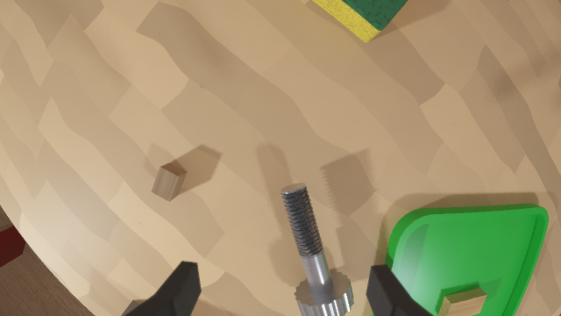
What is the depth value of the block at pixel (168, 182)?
19.9 centimeters

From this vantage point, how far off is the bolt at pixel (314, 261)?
19.4 centimeters

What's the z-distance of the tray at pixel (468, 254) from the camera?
22.7 centimeters

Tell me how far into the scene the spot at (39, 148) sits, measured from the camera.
21.6 centimeters

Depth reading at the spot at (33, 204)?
22.6 centimeters

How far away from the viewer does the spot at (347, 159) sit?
21.6 centimeters

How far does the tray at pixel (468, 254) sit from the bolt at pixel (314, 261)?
17.7 centimeters

